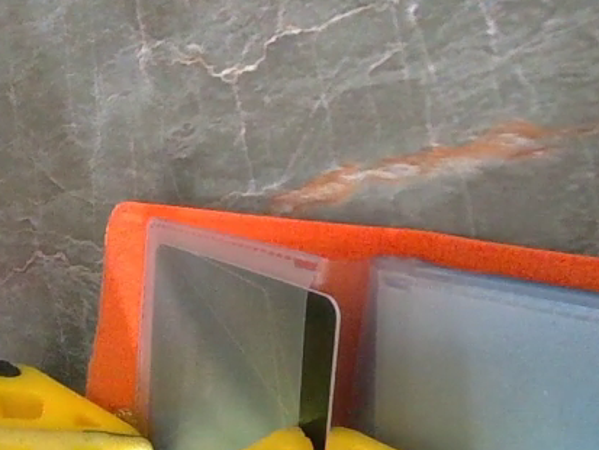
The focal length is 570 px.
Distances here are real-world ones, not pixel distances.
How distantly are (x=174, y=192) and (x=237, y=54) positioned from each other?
0.032 metres

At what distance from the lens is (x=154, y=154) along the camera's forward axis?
12.9 cm

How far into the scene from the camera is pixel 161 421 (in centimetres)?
12.5

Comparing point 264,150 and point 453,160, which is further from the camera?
point 264,150

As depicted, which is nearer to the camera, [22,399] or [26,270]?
[22,399]

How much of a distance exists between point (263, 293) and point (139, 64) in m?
0.063

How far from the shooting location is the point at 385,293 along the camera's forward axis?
0.094m

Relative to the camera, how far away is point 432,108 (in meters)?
0.094

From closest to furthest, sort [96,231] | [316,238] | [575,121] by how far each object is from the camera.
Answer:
[575,121], [316,238], [96,231]

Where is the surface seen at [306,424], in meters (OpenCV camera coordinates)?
(0.001, 0.034, 0.095)

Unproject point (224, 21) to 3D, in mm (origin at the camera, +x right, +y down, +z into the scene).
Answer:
(-15, -41, 118)

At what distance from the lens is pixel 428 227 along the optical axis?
0.095m

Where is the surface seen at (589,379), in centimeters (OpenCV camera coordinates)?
(4.0, 2.1, 7.5)

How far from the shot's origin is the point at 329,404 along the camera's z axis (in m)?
0.090

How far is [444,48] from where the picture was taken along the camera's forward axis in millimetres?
93

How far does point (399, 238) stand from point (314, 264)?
15mm

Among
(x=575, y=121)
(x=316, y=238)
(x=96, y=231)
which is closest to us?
(x=575, y=121)

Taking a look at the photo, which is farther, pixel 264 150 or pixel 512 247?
pixel 264 150

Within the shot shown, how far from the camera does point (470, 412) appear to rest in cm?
8.5

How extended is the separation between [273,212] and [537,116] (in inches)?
2.00

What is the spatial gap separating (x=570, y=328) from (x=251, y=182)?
65 millimetres

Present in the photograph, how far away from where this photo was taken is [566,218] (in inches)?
3.27

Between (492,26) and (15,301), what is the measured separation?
14.0 centimetres
